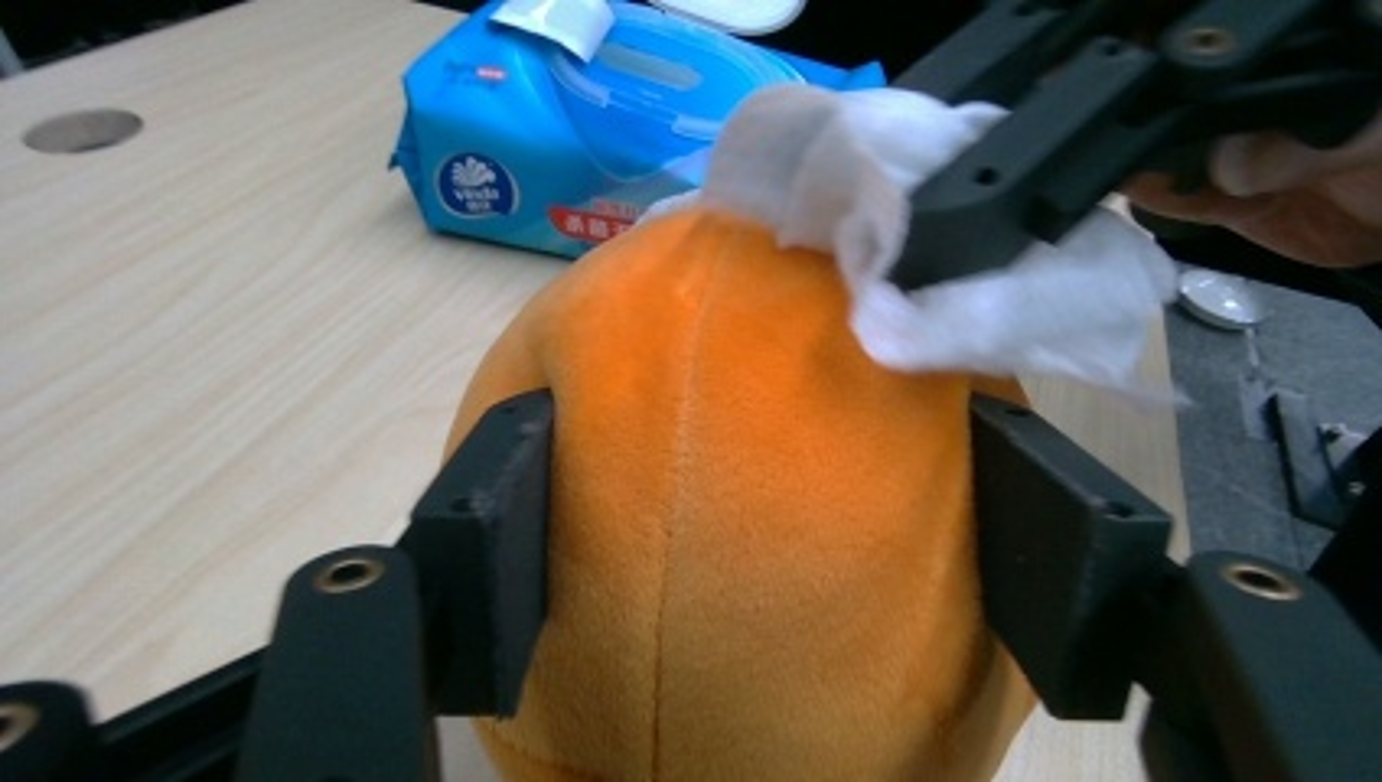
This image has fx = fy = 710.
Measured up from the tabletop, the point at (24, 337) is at 0 millimetres.
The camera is 183 millimetres above the tabletop.
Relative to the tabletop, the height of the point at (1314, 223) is 96 millimetres.
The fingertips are 98 millimetres off the tabletop.
